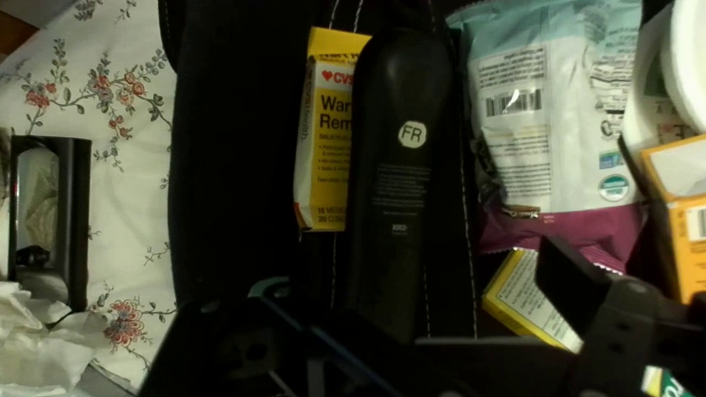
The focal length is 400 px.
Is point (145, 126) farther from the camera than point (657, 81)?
Yes
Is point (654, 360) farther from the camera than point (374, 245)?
No
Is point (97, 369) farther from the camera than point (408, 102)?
Yes
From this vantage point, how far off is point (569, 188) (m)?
0.187 metres
